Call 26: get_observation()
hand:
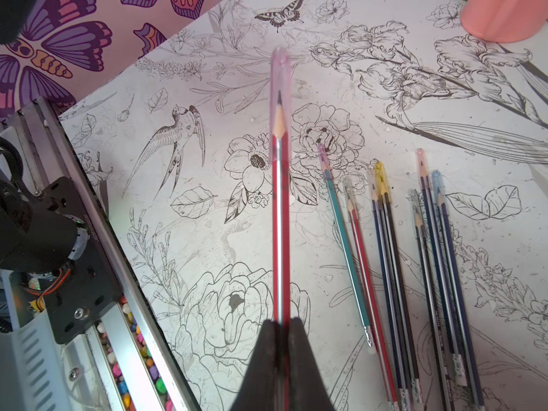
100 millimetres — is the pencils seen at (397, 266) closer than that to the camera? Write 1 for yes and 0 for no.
0

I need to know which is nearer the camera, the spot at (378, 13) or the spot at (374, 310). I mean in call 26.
spot at (374, 310)

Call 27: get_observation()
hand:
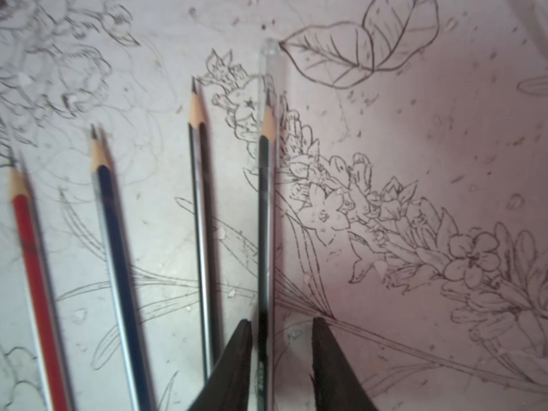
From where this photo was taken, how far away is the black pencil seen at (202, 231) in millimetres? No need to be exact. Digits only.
101

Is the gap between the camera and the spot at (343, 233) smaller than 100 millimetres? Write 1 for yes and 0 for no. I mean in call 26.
0

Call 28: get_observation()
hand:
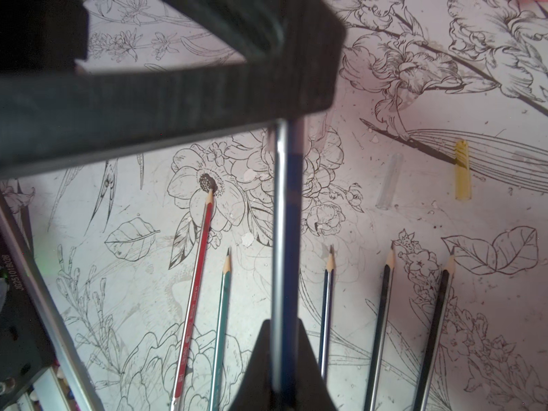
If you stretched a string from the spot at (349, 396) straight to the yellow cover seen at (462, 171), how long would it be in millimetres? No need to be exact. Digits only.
189

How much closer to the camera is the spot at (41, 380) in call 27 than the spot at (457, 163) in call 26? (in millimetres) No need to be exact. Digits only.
130

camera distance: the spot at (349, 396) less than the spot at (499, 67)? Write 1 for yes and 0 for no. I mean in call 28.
1

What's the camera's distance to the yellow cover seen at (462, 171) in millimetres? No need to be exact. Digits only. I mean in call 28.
189

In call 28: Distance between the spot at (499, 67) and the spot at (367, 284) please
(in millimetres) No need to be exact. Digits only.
218

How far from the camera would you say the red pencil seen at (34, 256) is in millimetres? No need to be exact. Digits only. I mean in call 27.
109

